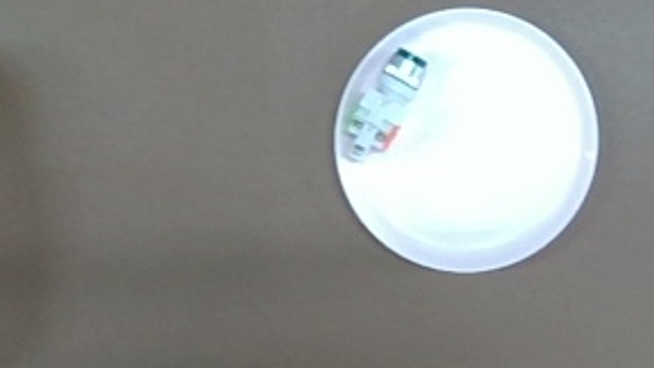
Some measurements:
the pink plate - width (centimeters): 19
